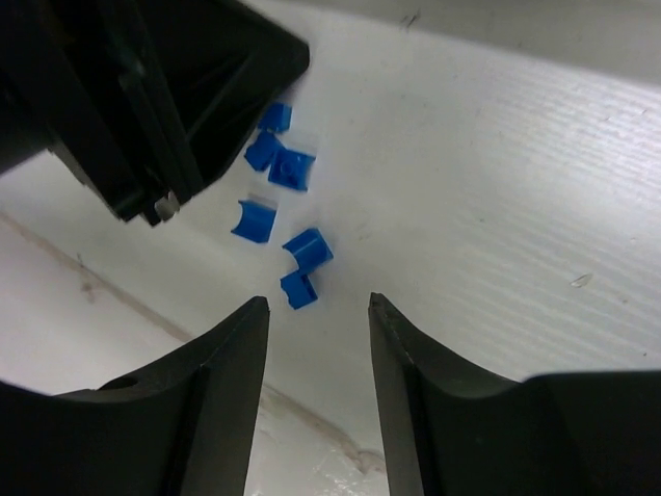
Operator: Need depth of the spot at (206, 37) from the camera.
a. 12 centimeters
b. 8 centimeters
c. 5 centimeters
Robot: a
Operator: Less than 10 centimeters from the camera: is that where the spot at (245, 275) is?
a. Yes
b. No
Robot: b
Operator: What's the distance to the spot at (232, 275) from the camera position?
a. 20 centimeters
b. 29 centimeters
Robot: a
